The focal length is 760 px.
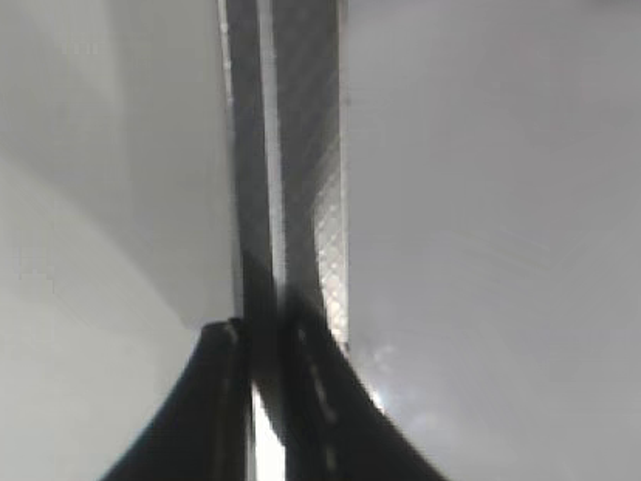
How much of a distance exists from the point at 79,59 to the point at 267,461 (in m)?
0.075

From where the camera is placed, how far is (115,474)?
0.078 m

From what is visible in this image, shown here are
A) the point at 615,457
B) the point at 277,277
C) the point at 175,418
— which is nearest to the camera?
the point at 175,418

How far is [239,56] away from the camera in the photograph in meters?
0.103

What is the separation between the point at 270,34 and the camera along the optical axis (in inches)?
4.01

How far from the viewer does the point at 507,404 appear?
13.8cm

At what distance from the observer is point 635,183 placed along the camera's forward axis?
0.394 feet

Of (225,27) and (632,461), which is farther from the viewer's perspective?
(632,461)

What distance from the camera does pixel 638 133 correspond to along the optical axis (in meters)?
0.116

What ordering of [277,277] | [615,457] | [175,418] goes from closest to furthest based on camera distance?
1. [175,418]
2. [277,277]
3. [615,457]

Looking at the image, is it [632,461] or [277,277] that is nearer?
[277,277]

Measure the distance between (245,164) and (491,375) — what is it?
0.057 meters

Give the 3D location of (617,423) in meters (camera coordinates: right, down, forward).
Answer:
(0.052, 0.032, 0.143)

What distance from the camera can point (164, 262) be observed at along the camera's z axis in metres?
0.118

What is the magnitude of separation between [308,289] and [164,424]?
0.126ft

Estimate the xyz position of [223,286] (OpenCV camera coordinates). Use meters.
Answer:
(-0.015, 0.007, 0.122)

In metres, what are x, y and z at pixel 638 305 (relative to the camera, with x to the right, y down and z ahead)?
(0.051, 0.010, 0.131)

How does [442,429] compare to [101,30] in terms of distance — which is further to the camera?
[442,429]

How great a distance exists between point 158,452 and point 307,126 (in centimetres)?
4.9

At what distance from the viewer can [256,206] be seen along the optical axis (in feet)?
0.371

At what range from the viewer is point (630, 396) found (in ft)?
0.462

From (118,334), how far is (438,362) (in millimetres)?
53
